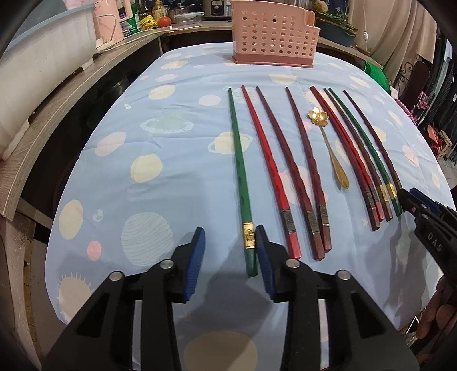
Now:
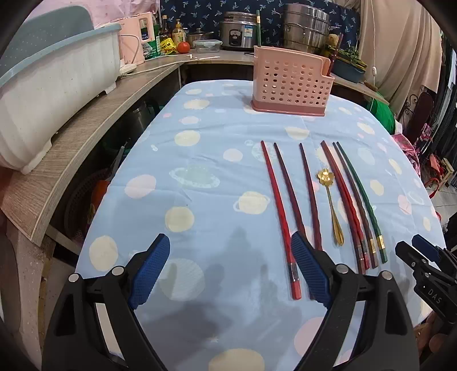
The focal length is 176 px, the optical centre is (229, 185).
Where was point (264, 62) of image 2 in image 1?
[241, 13]
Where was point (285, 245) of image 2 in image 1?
[275, 188]
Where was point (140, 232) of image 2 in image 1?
[106, 188]
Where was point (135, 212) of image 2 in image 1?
[102, 169]
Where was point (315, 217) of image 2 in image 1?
[310, 156]
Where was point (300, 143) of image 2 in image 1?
[286, 87]
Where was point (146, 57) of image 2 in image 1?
[125, 35]
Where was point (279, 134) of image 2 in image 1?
[262, 80]
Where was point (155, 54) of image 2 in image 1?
[135, 31]
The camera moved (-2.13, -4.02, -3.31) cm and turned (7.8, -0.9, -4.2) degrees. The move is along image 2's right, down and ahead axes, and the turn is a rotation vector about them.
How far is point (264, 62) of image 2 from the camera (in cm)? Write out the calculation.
Same point in image 1: (241, 13)
Lens distortion: too large to triangulate
Depth by eye ≈ 27.5 cm
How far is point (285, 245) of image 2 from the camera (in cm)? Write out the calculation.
Same point in image 1: (275, 188)
Lens distortion: too large to triangulate
Depth by eye ≈ 17.4 cm
